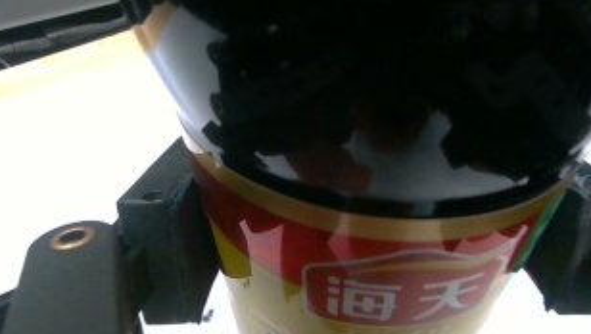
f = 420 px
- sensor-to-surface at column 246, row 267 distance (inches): 3.0
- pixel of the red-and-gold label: column 382, row 304
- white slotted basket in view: No
